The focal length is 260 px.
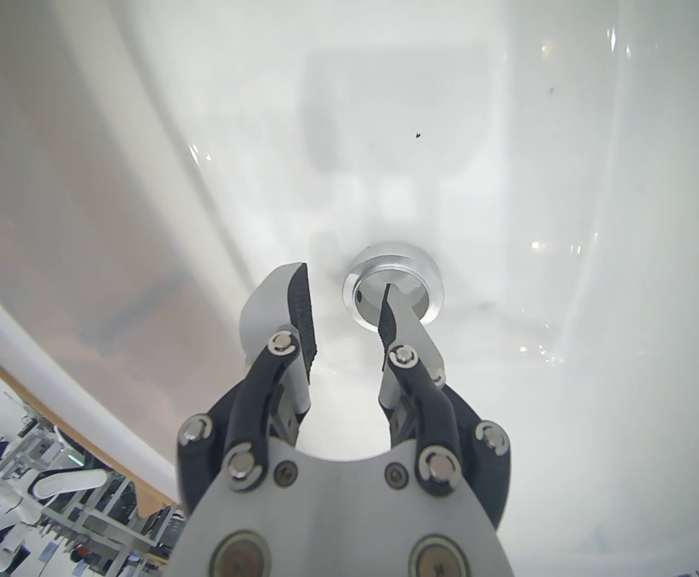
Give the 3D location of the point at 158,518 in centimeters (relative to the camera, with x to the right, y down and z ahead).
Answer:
(-234.7, 290.5, 309.5)

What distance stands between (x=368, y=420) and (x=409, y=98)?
0.212m

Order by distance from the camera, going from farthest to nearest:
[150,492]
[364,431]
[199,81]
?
1. [150,492]
2. [364,431]
3. [199,81]

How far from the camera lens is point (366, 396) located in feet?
0.646

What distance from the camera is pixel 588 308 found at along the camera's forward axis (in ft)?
0.412

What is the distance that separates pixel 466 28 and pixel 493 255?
0.285 ft

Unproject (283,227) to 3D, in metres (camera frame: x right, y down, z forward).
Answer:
(-0.030, -0.034, 0.134)

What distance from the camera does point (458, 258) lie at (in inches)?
4.92

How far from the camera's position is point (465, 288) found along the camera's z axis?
13.2 centimetres

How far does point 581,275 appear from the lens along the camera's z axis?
0.391 ft

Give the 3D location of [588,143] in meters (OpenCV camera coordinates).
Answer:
(0.094, -0.056, 0.092)

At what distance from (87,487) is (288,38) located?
304.5 cm

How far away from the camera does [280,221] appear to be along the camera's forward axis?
133 mm

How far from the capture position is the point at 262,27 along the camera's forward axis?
0.090 metres

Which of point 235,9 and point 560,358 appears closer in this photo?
point 235,9

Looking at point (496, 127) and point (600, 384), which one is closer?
point (496, 127)

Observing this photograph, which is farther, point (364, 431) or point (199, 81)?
point (364, 431)

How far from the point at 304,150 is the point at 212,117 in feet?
0.145

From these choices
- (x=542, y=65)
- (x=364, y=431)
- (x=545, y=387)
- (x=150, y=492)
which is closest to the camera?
(x=542, y=65)

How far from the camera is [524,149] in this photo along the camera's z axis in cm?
9.6

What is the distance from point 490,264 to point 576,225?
0.124 ft

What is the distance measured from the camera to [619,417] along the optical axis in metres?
0.161

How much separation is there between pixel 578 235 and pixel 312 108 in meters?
0.126
